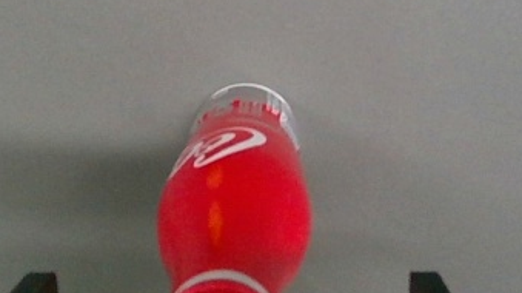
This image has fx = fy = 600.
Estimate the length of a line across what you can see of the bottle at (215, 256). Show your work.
True size: about 4.0 cm
Edge pixels: (161, 255), (304, 259)
Size in pixels = sqrt((304 - 161)^2 + (259 - 255)^2) = 143 px
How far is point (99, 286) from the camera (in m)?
0.32
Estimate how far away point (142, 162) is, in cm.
30.3
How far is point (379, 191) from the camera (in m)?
0.31
